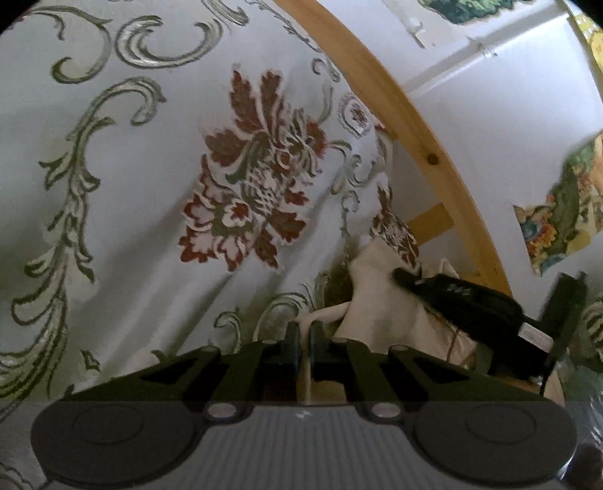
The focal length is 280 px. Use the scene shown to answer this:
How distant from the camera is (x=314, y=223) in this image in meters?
0.270

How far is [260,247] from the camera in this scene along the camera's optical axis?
21.3 centimetres

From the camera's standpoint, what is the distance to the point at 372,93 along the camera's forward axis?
1.174ft

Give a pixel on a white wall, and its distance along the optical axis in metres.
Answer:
[509, 94], 0.341 metres

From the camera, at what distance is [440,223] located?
46.6 cm

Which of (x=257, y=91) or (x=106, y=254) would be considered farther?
(x=257, y=91)

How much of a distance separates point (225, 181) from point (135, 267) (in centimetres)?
7.6

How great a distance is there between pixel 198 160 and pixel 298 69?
0.489 ft

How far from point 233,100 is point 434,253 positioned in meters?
0.469

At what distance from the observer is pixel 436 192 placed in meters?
0.434

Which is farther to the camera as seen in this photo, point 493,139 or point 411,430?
point 493,139

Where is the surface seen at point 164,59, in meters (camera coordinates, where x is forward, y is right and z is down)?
(0.112, -0.078, -0.113)

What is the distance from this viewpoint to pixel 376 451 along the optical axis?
0.148 ft

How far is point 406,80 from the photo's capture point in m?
0.381

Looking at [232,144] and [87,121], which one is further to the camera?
[232,144]

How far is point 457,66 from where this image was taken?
0.343 metres

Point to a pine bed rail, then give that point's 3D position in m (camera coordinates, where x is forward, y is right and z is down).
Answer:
(407, 113), at (0.368, 0.159, -0.228)

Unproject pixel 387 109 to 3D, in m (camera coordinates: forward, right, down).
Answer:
(0.368, 0.126, -0.232)

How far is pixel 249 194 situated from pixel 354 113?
0.688 ft
